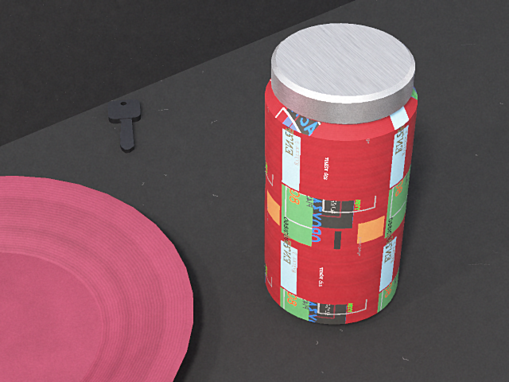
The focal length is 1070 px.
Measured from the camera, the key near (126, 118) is 678 mm away.
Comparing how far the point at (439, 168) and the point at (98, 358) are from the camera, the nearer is the point at (98, 358).
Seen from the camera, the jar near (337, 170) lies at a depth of 474 mm.
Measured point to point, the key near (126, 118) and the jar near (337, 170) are 239 mm apart.
